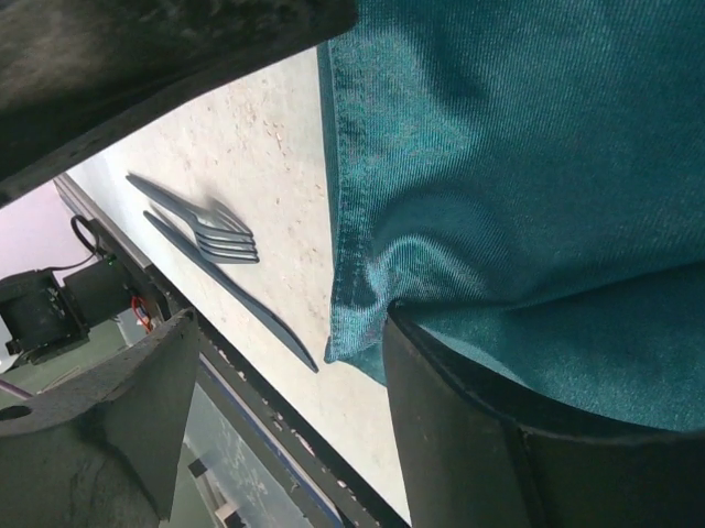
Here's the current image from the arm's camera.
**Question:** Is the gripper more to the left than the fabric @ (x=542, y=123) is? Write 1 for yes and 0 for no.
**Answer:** 1

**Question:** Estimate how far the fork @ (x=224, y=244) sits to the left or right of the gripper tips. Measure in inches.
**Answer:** left by 1.4 in

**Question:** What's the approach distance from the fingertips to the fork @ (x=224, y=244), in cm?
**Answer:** 8.1 cm

